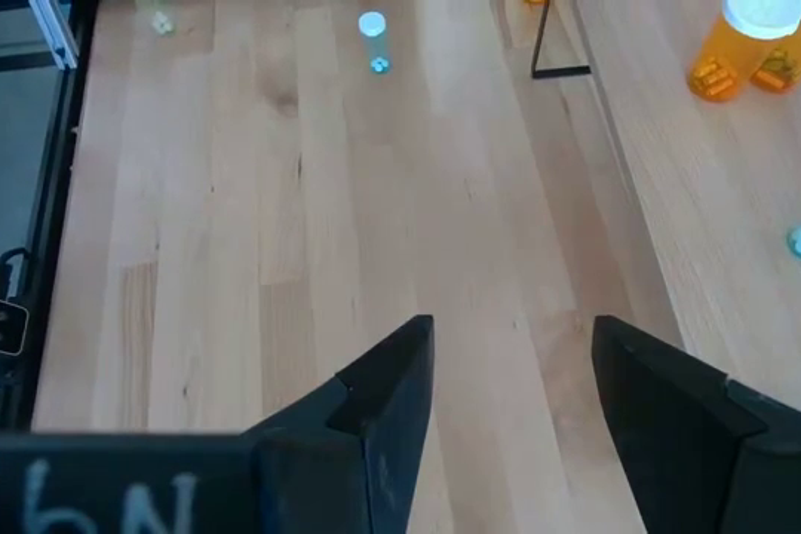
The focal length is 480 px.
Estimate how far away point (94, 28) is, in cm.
56.5
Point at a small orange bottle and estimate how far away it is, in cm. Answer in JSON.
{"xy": [736, 57], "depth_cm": 31.6}
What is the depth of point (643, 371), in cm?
8.2
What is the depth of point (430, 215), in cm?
46.7
